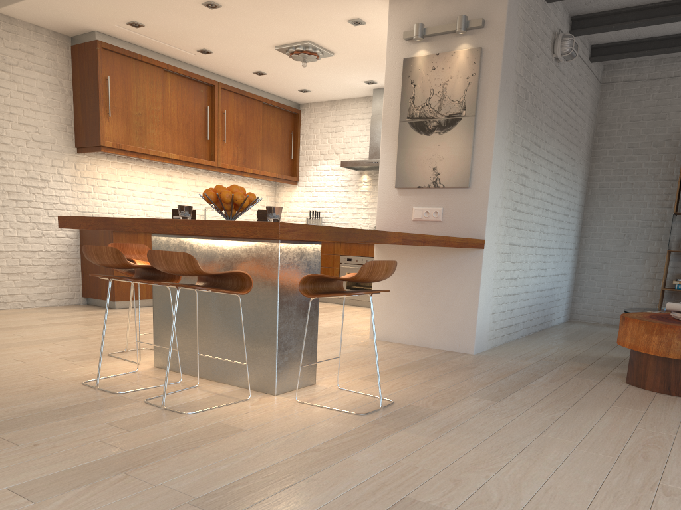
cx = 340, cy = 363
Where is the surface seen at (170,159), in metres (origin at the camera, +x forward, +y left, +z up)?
(6.81, 1.99, 2.39)

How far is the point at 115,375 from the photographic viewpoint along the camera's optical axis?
136 inches

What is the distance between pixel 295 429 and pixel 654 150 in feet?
20.3

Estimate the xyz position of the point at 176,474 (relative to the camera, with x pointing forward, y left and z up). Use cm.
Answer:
(208, 59, -40)

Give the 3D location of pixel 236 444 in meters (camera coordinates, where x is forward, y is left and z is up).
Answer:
(2.41, 0.43, -0.34)

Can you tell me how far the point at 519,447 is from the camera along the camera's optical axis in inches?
100

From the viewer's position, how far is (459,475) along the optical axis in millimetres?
2203

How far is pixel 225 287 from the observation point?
301 cm

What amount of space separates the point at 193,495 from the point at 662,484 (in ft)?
5.69

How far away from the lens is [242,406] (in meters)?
2.97

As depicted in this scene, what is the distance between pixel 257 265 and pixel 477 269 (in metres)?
2.14

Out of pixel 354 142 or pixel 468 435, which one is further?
pixel 354 142

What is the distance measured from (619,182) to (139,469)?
677cm

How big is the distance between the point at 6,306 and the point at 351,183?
15.4 ft

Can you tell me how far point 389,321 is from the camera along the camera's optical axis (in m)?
5.11

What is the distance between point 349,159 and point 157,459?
689 cm

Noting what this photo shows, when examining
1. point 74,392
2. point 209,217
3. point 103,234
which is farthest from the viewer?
point 209,217

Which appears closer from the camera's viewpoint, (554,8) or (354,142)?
(554,8)

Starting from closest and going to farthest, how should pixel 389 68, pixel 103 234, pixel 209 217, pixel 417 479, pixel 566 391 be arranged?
pixel 417 479, pixel 566 391, pixel 389 68, pixel 103 234, pixel 209 217

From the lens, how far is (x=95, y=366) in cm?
368

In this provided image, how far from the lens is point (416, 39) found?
4534 mm

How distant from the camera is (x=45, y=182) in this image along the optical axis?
6.07 metres
